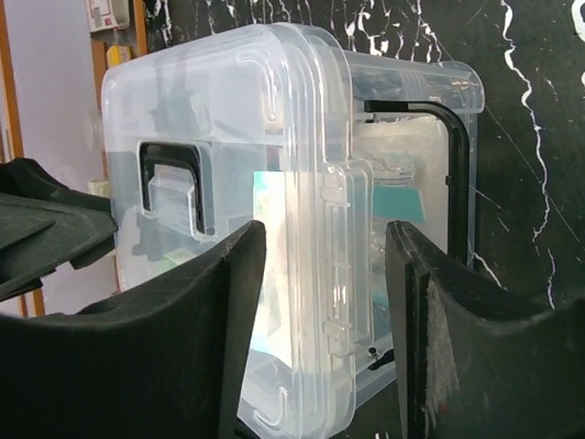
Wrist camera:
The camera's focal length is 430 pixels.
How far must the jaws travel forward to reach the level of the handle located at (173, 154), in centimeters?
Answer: approx. 6.2 cm
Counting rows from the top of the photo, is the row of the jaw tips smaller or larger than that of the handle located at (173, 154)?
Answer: larger
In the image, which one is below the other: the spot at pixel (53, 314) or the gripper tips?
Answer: the spot at pixel (53, 314)
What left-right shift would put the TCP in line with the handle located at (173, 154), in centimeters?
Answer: 7.6 cm to the left
